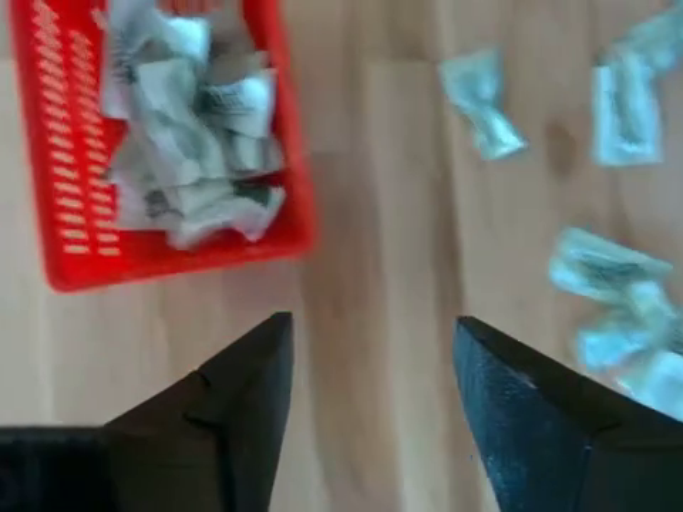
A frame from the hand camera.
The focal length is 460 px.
[INFO] pixel [613, 383] vs pixel [66, 248] farther: pixel [613, 383]
[INFO] pixel [141, 342] observed depth: 0.24 meters
[INFO] pixel [426, 44] depth (from camera): 0.25 meters
[INFO] pixel [279, 121] depth value: 0.22 meters
[INFO] pixel [569, 359] distance from viewpoint: 0.25 meters
[INFO] pixel [423, 160] depth (from camera): 0.25 meters
[INFO] measured distance pixel [66, 248] to pixel [279, 121]: 0.11 meters
